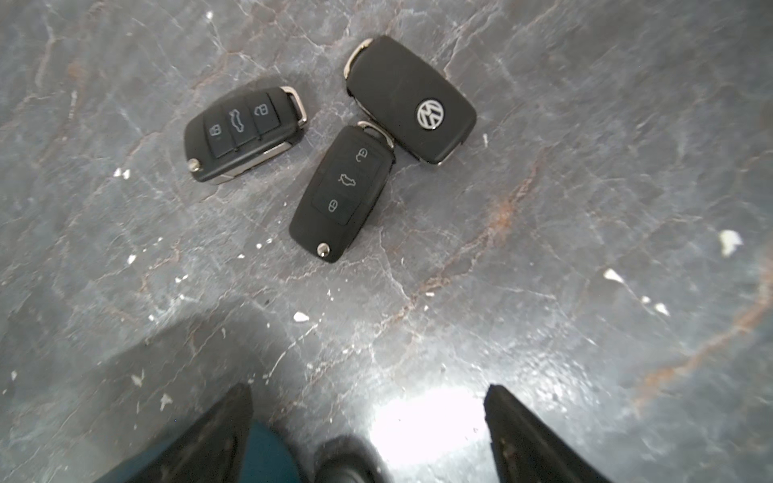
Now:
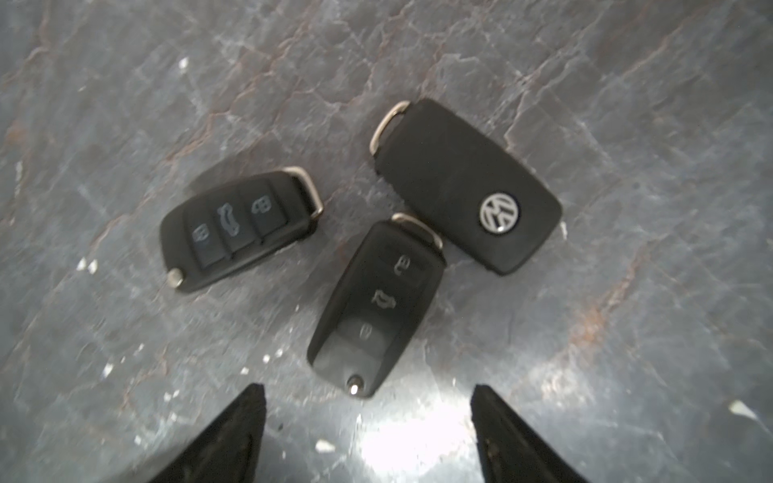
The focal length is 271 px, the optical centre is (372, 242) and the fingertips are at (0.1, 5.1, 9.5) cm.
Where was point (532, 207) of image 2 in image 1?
[453, 109]
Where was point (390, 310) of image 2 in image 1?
[351, 187]
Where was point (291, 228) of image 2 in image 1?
[282, 128]
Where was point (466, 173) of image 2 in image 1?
[409, 86]
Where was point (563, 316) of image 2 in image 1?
[484, 206]
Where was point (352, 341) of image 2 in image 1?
[323, 213]
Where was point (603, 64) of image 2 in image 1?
[514, 17]
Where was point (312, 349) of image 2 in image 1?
[293, 222]
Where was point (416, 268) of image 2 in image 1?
[372, 157]
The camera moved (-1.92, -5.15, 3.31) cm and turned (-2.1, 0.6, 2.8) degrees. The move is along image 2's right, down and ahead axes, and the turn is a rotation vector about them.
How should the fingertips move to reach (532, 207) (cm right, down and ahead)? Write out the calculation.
Same point in image 1: (453, 109)
Lens distortion: small, but non-square pixels can throw off triangulation
Estimated depth ≈ 8.8 cm
Right of the camera = (x - centre x) · depth / focal length = (532 - 372) · 8.8 / 271 = 5.2 cm
Down from the camera = (y - centre y) · depth / focal length = (207 - 242) · 8.8 / 271 = -1.1 cm
Offset = (right, down, depth) - fingertips = (5.2, -1.1, 8.8) - (0.1, 5.1, 9.5) = (5.1, -6.2, -0.7) cm
Between the fingers? no
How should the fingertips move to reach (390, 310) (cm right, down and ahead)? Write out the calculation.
Same point in image 1: (351, 187)
Lens distortion: small
With the camera's turn undone = (351, 187) rotated by (2.1, -0.6, -2.8) degrees = (345, 178)
Parallax in y = 178 - 310 = -132 px
Pixels from centre = 178 - 242 = -64 px
Depth = (focal length · move down - pixels from centre · move ahead) / parallax = (271 · (-5.15) - (-64) · 3.31) / (-132) = (-1395.65 - (-211.84)) / (-132) = -1183.81 / (-132) = 9.0 cm
Right of the camera ≈ 0.6 cm
Down from the camera ≈ 2.1 cm
Offset = (right, down, depth) - fingertips = (0.6, 2.1, 9.0) - (0.1, 5.1, 9.5) = (0.5, -3.0, -0.5) cm
Between the fingers? no
